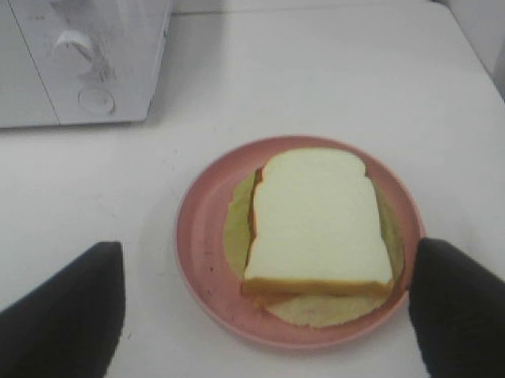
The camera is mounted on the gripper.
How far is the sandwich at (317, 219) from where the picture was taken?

40.2 centimetres

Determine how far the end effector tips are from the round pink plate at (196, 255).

32.5 centimetres

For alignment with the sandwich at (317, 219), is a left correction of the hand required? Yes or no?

no

